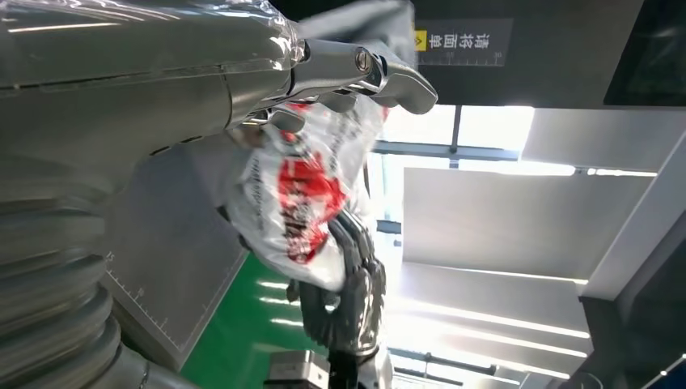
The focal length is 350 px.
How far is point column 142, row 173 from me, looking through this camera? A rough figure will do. Around 29 centimetres
